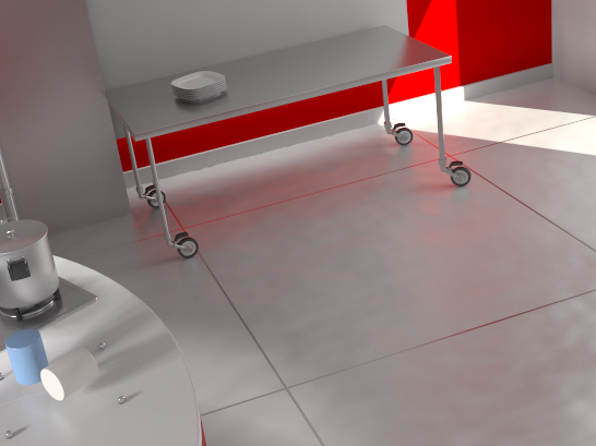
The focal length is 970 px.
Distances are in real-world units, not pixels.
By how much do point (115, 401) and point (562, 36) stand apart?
456 cm

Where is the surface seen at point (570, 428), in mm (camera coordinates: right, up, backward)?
(878, -663, -3203)

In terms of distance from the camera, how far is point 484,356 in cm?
360

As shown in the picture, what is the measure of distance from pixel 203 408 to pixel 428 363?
2.75 ft

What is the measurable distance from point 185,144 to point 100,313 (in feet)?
10.0

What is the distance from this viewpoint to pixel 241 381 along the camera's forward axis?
3.63 meters

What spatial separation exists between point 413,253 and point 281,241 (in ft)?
2.11

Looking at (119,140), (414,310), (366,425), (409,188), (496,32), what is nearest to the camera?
(366,425)

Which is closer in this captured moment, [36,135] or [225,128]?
[36,135]

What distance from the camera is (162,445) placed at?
1.96 meters

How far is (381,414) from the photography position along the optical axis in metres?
3.36

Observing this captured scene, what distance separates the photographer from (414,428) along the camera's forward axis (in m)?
3.29

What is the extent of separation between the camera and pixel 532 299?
12.8 feet

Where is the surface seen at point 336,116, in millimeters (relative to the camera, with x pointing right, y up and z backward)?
(226, 629, -5703)

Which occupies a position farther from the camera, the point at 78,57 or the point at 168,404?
the point at 78,57

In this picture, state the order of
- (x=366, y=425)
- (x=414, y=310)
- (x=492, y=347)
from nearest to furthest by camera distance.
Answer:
(x=366, y=425), (x=492, y=347), (x=414, y=310)

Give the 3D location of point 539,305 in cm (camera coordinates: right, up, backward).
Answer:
(94, -32, -386)

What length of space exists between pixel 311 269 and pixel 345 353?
0.68 metres

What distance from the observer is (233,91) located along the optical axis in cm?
453

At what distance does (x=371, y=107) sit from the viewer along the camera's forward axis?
576 cm

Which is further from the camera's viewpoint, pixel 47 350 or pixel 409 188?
pixel 409 188

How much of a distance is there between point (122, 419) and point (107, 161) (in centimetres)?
301

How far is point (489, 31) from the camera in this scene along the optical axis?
5.85 meters
